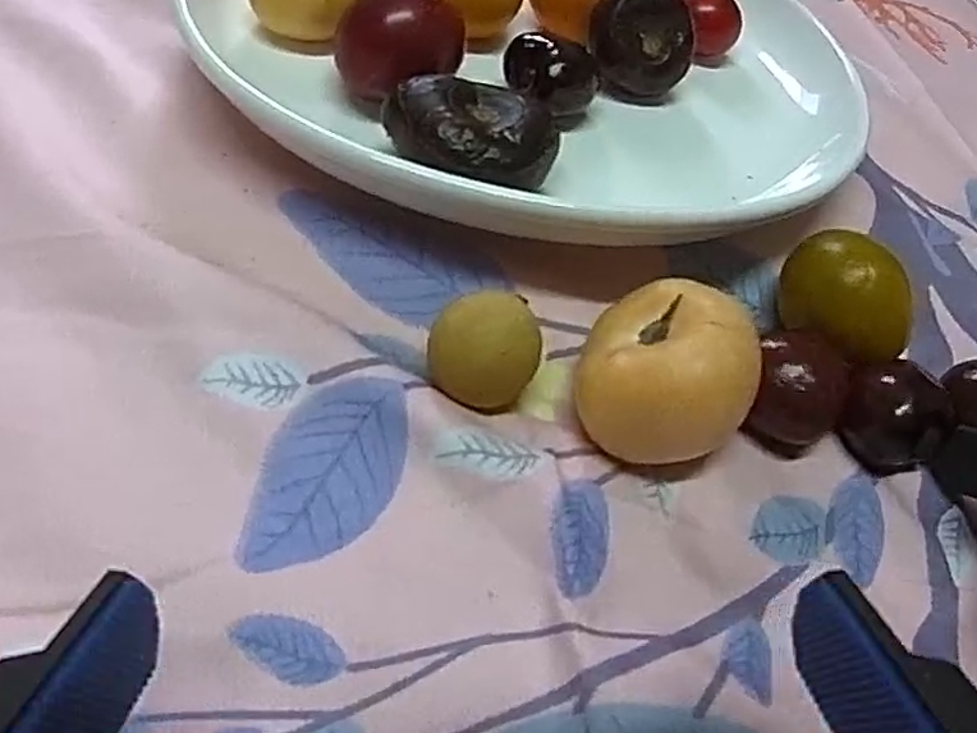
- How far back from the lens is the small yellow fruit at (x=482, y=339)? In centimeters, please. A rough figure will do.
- 17 cm.
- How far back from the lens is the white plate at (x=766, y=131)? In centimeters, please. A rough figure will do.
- 27 cm.
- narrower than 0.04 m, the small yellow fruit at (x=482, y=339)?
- Yes.
